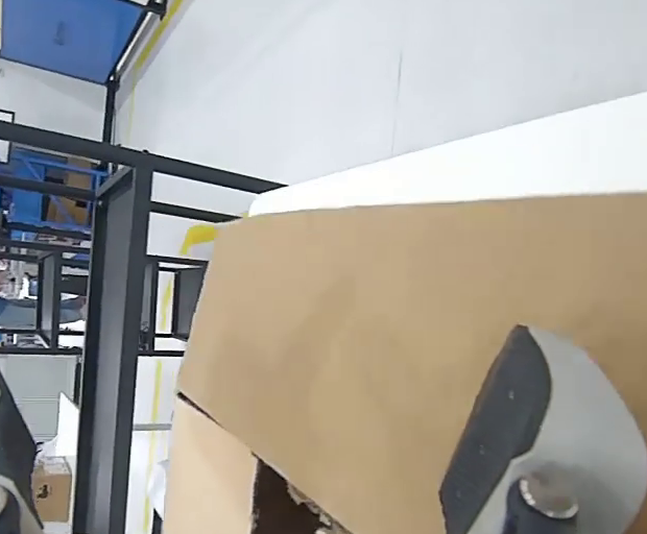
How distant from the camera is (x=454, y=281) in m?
0.150

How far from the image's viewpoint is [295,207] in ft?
1.811

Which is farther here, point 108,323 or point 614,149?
point 108,323

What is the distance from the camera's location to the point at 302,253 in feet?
0.724

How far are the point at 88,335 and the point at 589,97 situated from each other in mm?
1060

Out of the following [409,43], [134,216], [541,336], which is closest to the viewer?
[541,336]

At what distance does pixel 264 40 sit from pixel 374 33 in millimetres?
772

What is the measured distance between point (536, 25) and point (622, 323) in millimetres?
1193

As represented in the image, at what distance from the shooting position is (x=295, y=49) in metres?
1.962

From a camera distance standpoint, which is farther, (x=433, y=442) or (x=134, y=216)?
(x=134, y=216)

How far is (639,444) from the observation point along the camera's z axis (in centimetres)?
7.9

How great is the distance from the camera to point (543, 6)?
1.116 m

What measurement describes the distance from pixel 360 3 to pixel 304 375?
1.709m

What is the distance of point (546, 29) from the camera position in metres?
1.103

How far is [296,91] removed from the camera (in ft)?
6.253

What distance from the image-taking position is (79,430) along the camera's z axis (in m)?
0.923

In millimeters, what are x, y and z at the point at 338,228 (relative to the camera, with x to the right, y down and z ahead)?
(5, -13, 203)

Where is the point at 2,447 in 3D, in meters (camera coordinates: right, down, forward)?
(-0.057, 0.033, 0.083)

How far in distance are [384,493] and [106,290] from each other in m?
0.838

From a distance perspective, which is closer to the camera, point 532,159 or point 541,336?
point 541,336

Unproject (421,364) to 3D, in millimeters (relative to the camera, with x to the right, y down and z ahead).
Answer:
(28, 30, 150)

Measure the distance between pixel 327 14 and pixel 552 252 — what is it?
1.893 m

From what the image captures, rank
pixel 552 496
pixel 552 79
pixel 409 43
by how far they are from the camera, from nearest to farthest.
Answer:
pixel 552 496 → pixel 552 79 → pixel 409 43
